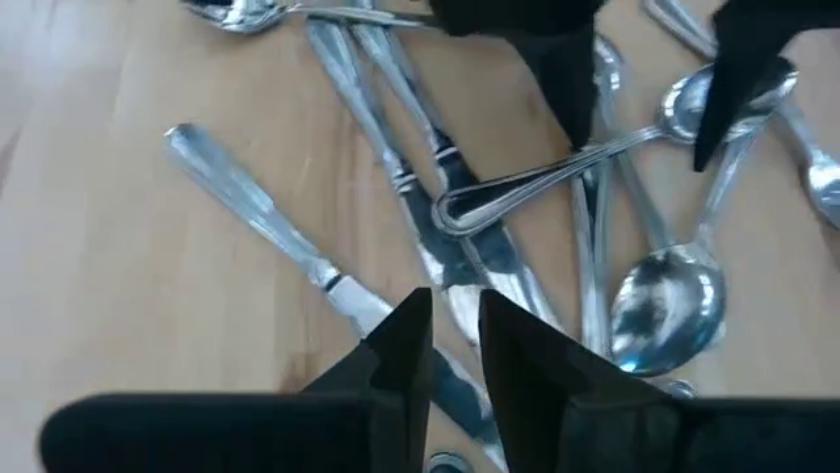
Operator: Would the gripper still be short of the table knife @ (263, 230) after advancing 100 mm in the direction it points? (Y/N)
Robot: N
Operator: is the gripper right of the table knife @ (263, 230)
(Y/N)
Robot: Y
